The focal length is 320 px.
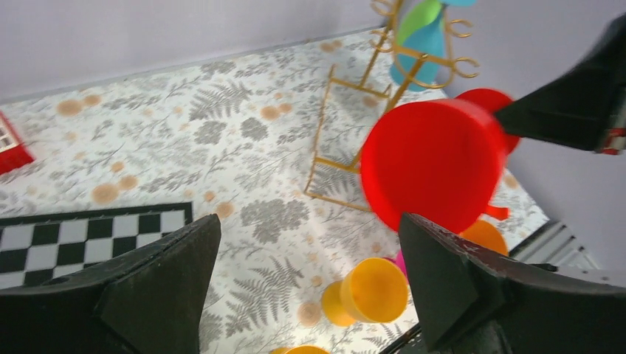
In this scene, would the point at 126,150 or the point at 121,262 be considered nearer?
the point at 121,262

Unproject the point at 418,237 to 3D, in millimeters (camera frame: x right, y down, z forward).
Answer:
(40, 22, 120)

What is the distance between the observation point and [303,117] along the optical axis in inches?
28.88

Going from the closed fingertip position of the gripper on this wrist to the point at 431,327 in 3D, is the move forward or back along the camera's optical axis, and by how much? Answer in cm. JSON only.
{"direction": "back", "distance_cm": 4.0}

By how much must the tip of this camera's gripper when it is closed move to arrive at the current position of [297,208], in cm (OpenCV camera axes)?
(-3.1, 3.6, 47.6)

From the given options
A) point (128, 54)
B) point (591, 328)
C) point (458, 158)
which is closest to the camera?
point (591, 328)

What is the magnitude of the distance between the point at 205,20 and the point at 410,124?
0.642 m

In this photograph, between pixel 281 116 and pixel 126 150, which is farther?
pixel 281 116

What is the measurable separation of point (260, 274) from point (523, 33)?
0.764m

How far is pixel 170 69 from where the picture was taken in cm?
70.4

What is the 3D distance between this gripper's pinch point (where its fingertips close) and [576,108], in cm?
24.6

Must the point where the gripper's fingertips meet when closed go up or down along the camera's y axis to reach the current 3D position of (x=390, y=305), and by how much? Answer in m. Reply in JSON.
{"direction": "down", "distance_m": 0.154}

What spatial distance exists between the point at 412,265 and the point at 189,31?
27.99 inches

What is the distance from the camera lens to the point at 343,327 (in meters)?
0.543

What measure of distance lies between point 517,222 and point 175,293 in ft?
2.733

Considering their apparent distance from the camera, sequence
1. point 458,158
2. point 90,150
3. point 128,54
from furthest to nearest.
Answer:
1. point 128,54
2. point 90,150
3. point 458,158

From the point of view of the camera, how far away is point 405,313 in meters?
0.581

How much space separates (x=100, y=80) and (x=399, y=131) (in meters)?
0.698

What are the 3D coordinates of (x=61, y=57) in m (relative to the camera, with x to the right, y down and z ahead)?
(-0.466, -0.226, 0.578)

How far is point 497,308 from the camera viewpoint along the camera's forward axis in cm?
7.0

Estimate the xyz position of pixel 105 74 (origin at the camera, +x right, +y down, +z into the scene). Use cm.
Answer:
(-43.1, -22.0, 64.9)

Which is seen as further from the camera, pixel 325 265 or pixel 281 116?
pixel 281 116

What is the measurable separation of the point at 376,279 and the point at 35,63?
698 mm

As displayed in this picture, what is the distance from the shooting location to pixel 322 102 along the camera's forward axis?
0.768 meters

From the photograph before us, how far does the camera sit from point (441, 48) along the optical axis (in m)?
0.530

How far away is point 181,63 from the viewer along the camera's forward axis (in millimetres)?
717

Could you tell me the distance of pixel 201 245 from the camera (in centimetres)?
12.4
